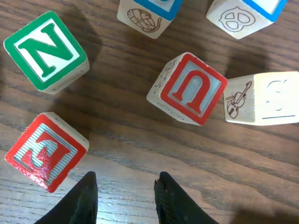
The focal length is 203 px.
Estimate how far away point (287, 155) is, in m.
0.15
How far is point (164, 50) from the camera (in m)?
0.14
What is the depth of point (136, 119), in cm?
13.5
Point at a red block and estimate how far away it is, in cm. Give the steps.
Pixel: (46, 159)
Endpoints: (24, 132), (70, 170)
Size in pixels = sqrt((70 - 24)^2 + (170 - 132)^2) = 60 px
True size ≈ 2.9 cm
Depth = focal length * true size / size in pixels = 203 * 2.9 / 60 = 9.8 cm
